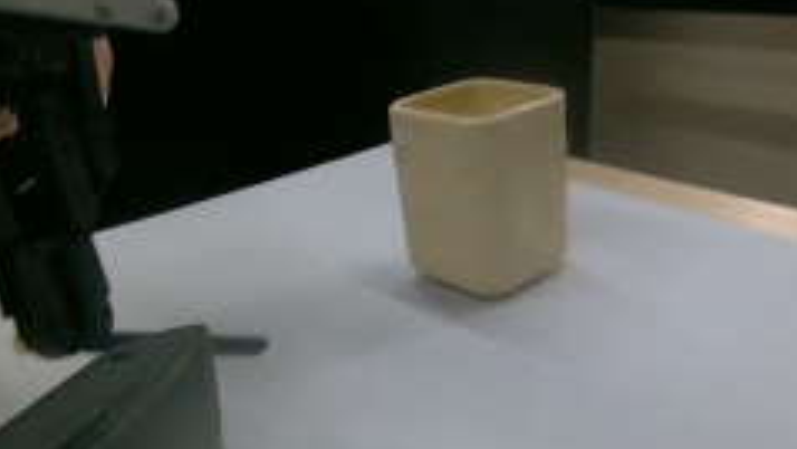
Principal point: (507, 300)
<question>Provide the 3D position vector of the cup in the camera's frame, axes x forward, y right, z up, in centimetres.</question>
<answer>[37.7, -1.4, 9.0]</answer>
